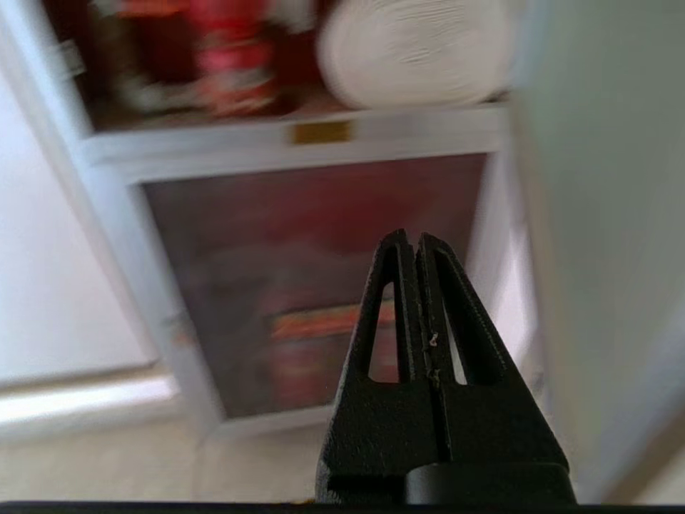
The camera is separated from point (17, 360) by 121cm.
Subtracting the depth of point (235, 79) from that of point (138, 379) gives 62cm.
Comparing point (320, 76) with point (276, 476), the nearer to the camera is point (320, 76).
Looking through the camera, point (105, 383) is about 127cm away.
